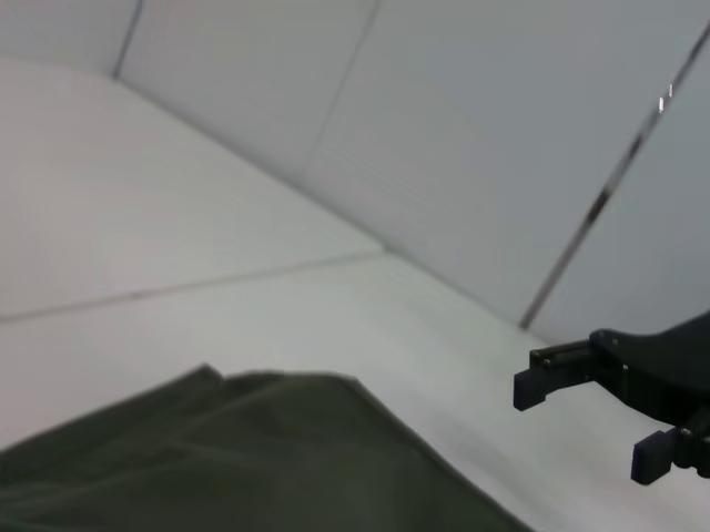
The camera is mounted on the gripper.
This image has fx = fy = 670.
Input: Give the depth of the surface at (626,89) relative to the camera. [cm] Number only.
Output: 78.9
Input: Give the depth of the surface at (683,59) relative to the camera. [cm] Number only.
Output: 75.9
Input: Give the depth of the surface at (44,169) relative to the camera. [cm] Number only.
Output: 62.7
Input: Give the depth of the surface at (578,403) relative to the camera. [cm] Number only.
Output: 69.4
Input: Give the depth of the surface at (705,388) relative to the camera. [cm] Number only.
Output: 34.5
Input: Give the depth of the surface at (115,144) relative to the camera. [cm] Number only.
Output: 78.0
